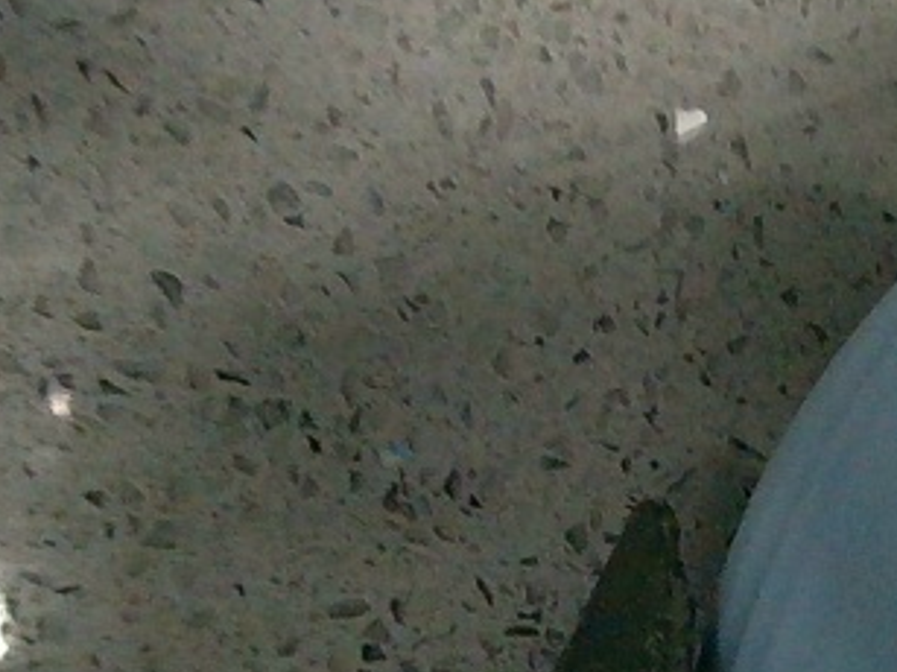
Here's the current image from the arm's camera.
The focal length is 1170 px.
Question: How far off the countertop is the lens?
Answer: 11.4 centimetres.

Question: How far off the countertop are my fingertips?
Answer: 2.4 centimetres.

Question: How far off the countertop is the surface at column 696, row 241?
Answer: 0.0 centimetres.

